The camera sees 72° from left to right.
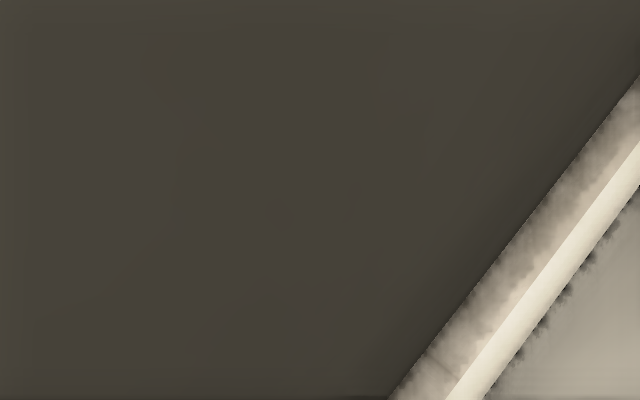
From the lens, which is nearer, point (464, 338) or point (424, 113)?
point (424, 113)

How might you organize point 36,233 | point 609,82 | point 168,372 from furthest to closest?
point 609,82, point 168,372, point 36,233

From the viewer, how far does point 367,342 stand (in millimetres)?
259

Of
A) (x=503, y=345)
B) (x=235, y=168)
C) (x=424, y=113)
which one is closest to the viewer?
(x=235, y=168)

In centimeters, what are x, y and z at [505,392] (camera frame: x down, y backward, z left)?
(14.5, -33.1, -13.9)

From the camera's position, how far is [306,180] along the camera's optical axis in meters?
0.104

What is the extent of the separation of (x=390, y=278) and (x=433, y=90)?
111mm

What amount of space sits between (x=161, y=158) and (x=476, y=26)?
100mm

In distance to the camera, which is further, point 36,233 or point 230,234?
point 230,234

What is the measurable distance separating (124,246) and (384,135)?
74 mm

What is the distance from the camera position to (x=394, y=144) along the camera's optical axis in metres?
0.130

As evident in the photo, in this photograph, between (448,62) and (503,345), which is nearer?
(448,62)

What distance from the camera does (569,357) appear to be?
0.194 metres

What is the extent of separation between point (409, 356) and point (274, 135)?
420 millimetres

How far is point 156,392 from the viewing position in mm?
107

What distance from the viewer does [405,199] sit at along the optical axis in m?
0.165

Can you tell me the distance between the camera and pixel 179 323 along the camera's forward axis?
0.320 feet

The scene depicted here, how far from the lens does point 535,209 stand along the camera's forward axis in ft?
1.893

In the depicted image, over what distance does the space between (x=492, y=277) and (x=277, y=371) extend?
45.6cm

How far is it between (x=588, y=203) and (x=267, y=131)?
597 mm

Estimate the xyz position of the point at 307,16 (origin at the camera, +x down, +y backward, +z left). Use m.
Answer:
(-0.031, -0.074, 0.002)

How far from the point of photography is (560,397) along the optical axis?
0.517 ft

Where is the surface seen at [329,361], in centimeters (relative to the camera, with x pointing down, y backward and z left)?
(8.0, -21.7, -0.5)
